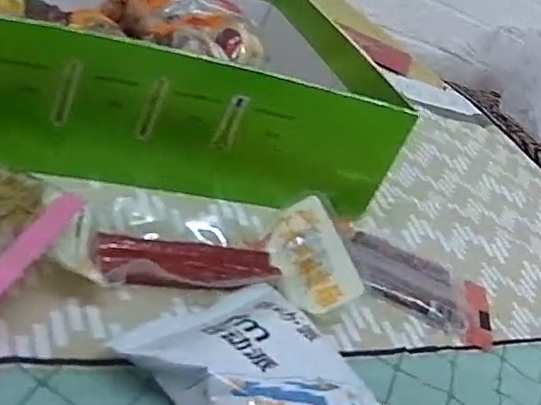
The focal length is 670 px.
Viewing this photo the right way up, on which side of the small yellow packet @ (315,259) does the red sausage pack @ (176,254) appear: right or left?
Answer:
left
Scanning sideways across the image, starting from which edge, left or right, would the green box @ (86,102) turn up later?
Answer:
right
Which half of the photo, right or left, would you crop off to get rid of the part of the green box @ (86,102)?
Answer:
left
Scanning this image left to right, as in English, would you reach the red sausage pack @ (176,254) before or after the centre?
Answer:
before
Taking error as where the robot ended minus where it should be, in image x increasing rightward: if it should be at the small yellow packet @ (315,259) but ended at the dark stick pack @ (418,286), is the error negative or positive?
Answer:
positive
